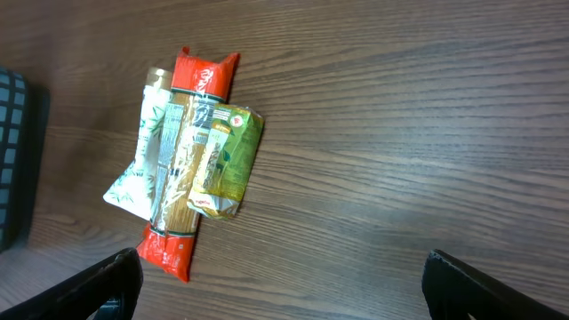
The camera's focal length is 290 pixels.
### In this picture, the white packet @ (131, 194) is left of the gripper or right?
Easy: left.

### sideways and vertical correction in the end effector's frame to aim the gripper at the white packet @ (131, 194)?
Shift 21.7 cm left and 14.5 cm down.

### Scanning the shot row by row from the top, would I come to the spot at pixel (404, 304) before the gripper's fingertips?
No.

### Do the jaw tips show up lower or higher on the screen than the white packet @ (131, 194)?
The jaw tips are lower in the image.

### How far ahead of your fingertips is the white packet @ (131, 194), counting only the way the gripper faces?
27.8 cm forward.

